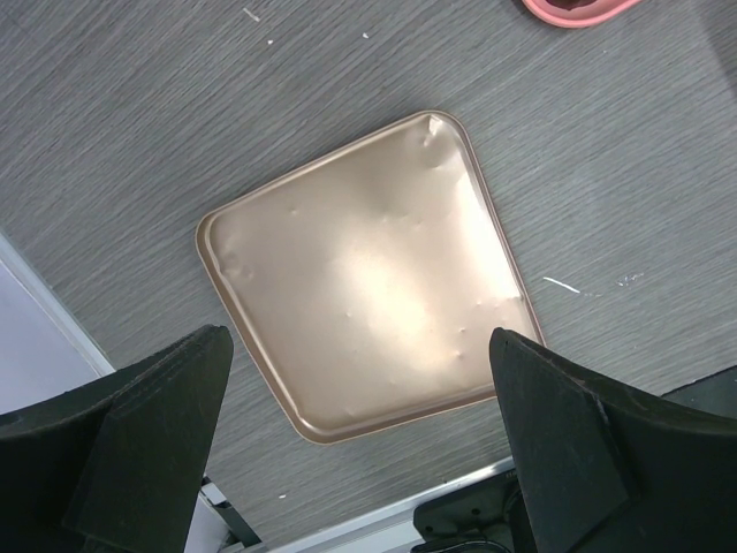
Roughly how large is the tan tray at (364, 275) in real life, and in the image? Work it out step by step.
Physical size ≈ 18.9 cm
Edge pixels: (247, 347), (501, 234)
Apparent size = √((501 − 247)² + (347 − 234)²) = 278 px
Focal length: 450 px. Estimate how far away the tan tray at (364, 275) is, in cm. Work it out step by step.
Depth = focal length × physical size ÷ apparent size = 450 × 18.9 ÷ 278 = 30.6 cm
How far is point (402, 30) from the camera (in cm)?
24.8
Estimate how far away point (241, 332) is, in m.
0.318
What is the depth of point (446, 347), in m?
0.303
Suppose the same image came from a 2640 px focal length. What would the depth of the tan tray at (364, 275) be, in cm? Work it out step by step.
Depth = focal length × physical size ÷ apparent size = 2640 × 18.9 ÷ 278 = 179.5 cm
